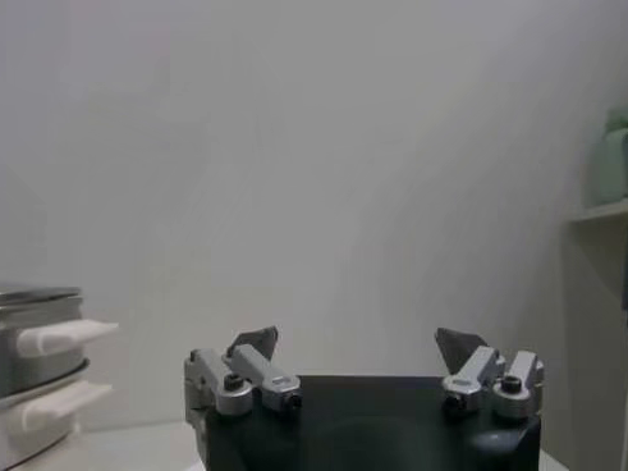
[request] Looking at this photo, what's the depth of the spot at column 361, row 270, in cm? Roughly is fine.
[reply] 74
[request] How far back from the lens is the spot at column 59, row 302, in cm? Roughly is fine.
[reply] 41
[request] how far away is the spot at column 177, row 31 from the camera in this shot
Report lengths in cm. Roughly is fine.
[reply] 76
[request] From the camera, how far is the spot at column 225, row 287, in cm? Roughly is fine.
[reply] 72
